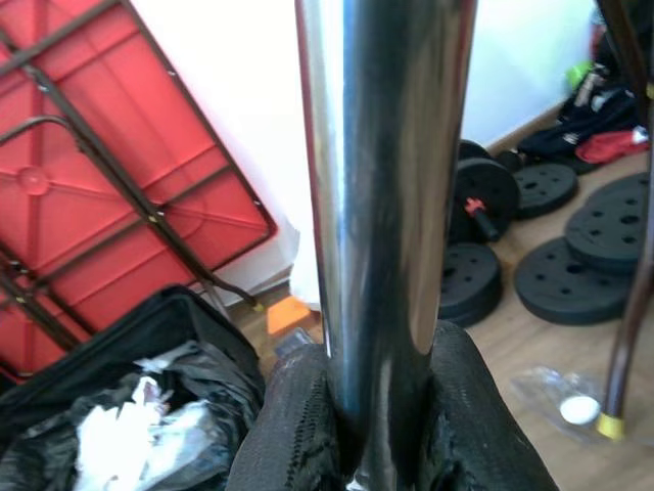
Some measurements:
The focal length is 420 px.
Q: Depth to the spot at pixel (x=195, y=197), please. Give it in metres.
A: 1.058 meters.
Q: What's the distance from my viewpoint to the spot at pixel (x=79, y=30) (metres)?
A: 0.882 meters.
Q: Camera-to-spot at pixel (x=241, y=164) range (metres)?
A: 1.117 meters.
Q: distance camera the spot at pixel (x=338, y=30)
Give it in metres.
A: 0.075 meters.
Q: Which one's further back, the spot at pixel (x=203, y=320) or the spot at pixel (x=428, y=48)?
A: The spot at pixel (x=203, y=320).
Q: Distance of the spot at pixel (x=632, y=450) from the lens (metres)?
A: 0.524 meters.
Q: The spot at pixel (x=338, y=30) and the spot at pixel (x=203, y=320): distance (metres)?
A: 0.807 meters.
